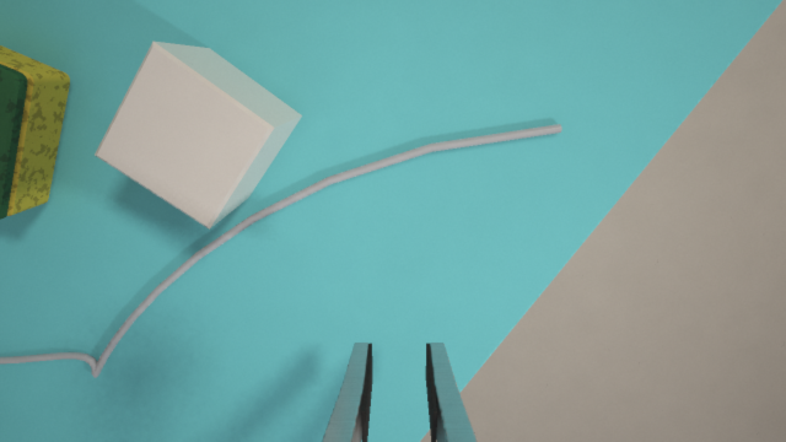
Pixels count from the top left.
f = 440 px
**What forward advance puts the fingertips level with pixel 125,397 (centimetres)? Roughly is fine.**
6 centimetres.

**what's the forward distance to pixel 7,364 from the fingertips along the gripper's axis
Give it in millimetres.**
56 millimetres.

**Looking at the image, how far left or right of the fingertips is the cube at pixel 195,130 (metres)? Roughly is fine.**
Left: 0.07 metres.

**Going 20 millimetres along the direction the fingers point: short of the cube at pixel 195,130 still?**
Nope.

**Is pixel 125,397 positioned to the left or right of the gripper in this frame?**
Left.

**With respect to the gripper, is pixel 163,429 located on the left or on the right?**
Left.

